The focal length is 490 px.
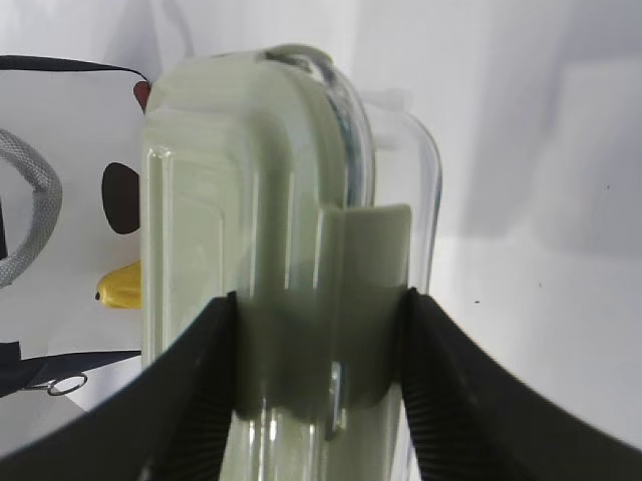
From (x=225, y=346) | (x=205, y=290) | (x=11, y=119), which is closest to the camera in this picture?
(x=225, y=346)

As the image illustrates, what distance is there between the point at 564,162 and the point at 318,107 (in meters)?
0.156

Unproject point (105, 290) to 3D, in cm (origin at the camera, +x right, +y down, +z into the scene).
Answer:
(-13.5, 4.2, 30.7)

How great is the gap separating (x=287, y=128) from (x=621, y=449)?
0.259ft

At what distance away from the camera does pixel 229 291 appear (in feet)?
0.398

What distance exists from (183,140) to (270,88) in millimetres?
35

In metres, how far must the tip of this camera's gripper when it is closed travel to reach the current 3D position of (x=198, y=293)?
0.037

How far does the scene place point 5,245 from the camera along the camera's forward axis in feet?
0.961

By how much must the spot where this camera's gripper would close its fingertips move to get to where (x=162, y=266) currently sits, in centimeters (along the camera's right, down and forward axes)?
(-4.8, -1.2, 2.9)

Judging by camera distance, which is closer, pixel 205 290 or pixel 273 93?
pixel 273 93

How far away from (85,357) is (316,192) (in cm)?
31.7

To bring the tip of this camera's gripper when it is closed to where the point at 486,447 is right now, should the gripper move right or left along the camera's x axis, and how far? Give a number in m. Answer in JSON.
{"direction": "right", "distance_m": 0.022}

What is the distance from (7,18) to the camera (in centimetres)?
65.1

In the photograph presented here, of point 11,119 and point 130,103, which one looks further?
point 130,103

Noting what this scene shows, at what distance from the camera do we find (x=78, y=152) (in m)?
0.344

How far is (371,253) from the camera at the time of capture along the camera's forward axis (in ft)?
0.336

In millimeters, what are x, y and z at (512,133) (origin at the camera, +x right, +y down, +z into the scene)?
(88, -41, 231)

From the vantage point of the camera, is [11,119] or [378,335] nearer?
[378,335]

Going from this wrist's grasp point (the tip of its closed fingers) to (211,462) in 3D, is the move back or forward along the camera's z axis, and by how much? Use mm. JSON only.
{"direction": "back", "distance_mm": 33}

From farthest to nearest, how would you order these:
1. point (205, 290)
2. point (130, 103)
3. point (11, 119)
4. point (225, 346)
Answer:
point (130, 103) > point (11, 119) > point (205, 290) > point (225, 346)

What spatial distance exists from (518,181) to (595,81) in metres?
0.051

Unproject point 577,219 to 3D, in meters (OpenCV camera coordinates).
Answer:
(0.110, -0.001, 0.214)

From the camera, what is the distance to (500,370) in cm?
8.4

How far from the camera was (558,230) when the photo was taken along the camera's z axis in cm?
21.9

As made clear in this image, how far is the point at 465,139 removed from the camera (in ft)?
0.806

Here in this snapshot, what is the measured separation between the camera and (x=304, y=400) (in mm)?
110

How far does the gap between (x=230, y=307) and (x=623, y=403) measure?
0.183 metres
